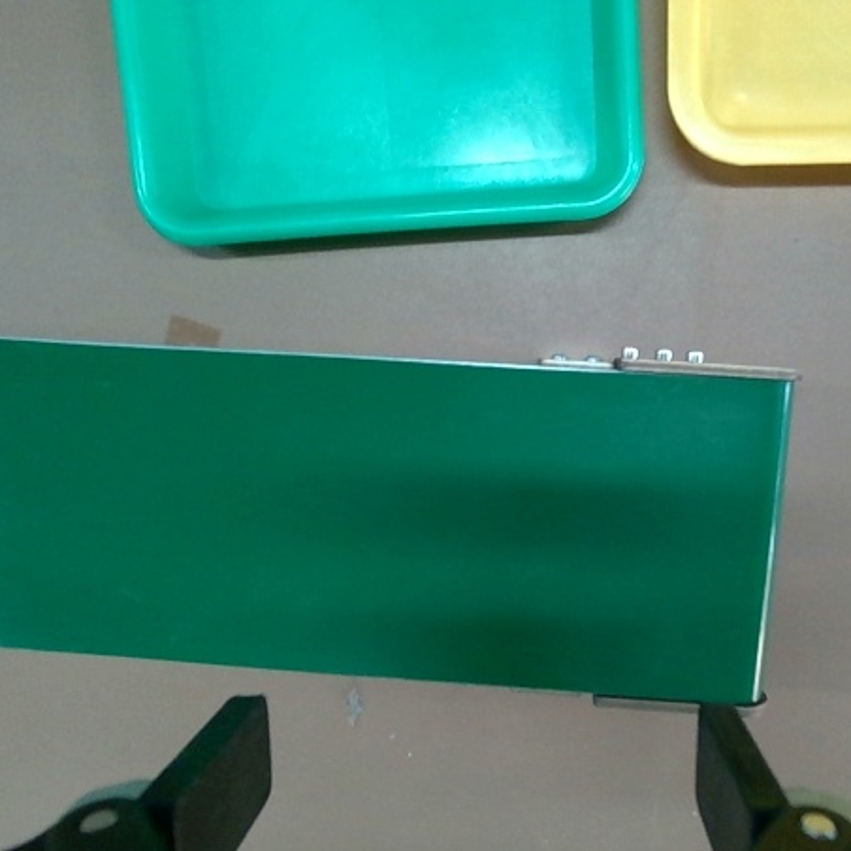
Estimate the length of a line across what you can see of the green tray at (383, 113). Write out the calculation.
Real size ≈ 25.3 cm
Opposite edges: (127, 124), (642, 124)
Size in pixels = 642 - 127 = 515 px
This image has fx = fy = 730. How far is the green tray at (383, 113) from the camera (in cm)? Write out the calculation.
Depth = focal length * real size / size in pixels = 730 * 25.3 / 515 = 35.9 cm
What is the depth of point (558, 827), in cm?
42.4
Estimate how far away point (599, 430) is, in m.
0.320
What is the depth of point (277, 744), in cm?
42.6
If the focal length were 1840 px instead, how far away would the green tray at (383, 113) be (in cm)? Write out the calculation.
Depth = focal length * real size / size in pixels = 1840 * 25.3 / 515 = 90.4 cm
